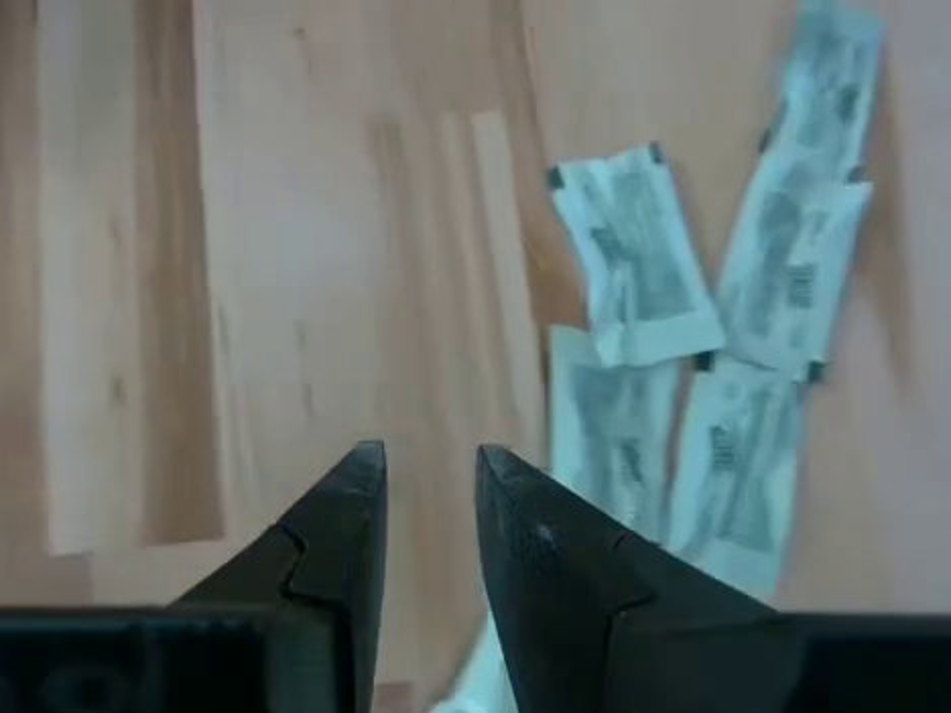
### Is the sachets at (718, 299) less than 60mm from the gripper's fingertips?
no

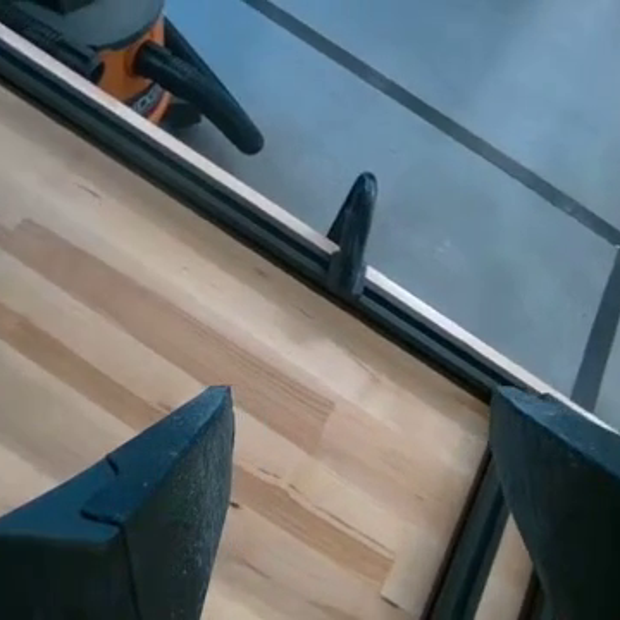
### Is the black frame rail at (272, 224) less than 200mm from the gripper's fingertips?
no

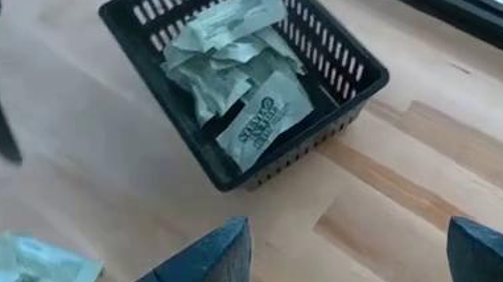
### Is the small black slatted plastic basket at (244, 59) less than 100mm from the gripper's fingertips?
no

